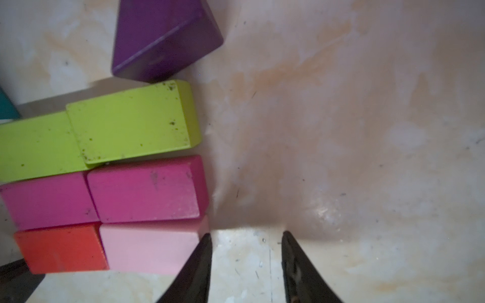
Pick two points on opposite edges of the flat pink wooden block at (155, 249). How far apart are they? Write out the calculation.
True size ≈ 3.1 cm
Opposite edges: (153, 222), (158, 274)
Size in pixels = √((158 - 153)² + (274 - 222)²) = 52 px
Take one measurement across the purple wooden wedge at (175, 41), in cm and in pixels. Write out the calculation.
True size ≈ 4.2 cm
Opposite edges: (114, 41), (223, 41)
Size in pixels = 223 - 114 = 109 px
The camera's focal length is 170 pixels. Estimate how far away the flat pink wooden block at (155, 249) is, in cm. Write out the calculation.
Distance from the camera = focal length · true size / size in pixels = 170 · 3.1 / 52 = 10.1 cm
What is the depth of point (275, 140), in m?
0.091
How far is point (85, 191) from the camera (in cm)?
9.4
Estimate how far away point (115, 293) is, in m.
0.128
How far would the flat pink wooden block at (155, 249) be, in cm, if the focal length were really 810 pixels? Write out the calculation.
Distance from the camera = focal length · true size / size in pixels = 810 · 3.1 / 52 = 48.3 cm
